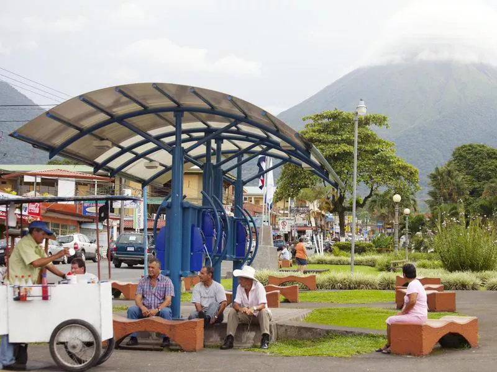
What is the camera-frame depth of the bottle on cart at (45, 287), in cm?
832.8
